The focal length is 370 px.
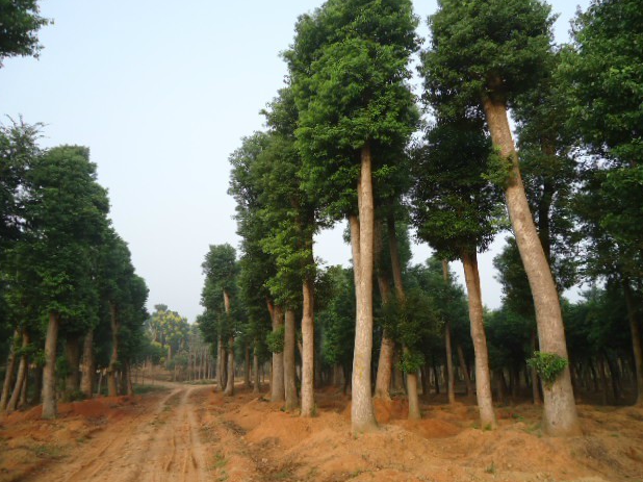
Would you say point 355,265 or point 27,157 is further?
point 27,157

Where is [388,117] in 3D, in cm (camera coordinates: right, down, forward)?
(236, -435, 1295)

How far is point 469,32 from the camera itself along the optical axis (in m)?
12.9

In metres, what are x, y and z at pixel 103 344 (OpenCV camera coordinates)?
(-24.15, 11.41, 41.26)

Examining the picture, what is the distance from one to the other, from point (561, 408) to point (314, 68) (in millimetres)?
14053

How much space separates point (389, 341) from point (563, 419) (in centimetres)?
813

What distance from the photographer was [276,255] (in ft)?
65.9

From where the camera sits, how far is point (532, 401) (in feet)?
111

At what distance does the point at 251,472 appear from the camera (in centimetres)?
1001

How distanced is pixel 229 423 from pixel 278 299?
7942 mm

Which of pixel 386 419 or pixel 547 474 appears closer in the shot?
pixel 547 474

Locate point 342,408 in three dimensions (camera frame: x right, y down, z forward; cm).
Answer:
(136, 1063, 2353)

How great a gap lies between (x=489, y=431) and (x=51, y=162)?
26.9 meters

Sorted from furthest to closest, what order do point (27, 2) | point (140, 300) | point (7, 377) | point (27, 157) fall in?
point (140, 300) > point (7, 377) > point (27, 157) > point (27, 2)

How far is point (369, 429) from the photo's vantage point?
1162cm

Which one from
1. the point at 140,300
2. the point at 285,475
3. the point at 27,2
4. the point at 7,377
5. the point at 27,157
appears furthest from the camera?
the point at 140,300

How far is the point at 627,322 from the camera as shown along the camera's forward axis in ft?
79.6

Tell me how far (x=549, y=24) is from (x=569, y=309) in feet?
92.3

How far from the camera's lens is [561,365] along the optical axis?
10311mm

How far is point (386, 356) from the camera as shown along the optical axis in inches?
707

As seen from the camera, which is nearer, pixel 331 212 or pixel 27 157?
pixel 331 212

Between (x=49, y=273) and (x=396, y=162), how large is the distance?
66.9 ft

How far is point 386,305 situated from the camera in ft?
55.6
